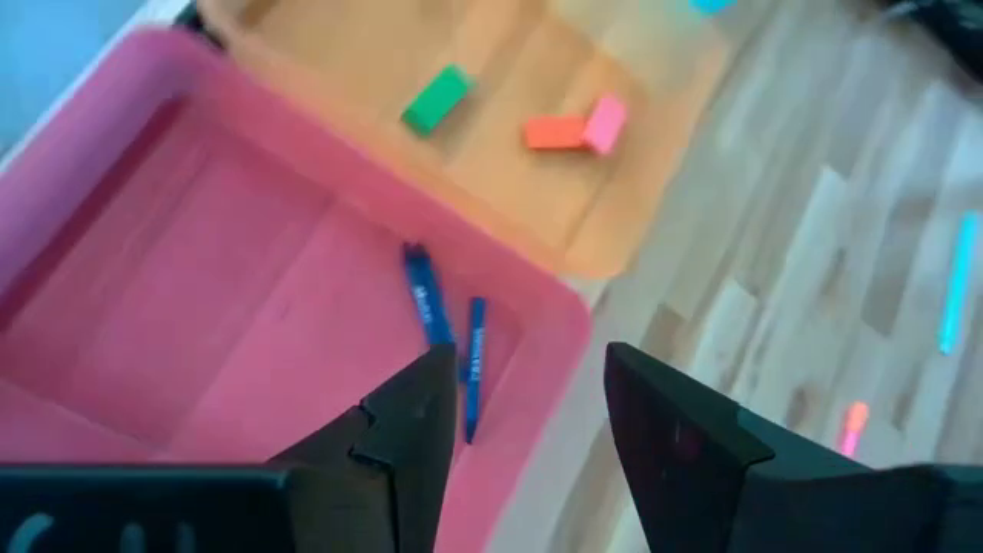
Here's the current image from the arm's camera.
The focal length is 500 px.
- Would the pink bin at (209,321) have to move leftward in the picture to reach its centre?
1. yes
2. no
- 2.
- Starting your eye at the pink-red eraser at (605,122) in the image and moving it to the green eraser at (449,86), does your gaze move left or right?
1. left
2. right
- 1.
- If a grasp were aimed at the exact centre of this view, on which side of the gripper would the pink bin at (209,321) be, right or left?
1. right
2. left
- 2.
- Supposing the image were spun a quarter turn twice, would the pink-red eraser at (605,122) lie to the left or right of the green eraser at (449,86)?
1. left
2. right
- 1.
